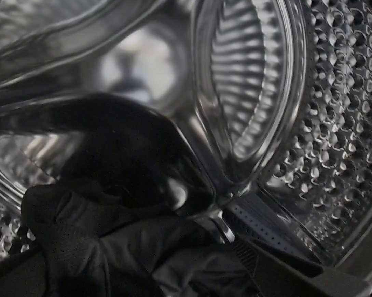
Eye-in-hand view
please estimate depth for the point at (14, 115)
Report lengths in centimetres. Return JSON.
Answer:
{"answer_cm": 13.3}
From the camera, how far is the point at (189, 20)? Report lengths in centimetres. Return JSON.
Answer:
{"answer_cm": 15.5}
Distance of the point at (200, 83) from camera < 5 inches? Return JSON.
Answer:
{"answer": false}
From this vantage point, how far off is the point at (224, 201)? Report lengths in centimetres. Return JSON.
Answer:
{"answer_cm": 29.0}
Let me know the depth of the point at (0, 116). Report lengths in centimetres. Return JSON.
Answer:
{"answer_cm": 12.7}
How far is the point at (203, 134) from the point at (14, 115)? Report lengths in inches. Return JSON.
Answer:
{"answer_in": 8.9}
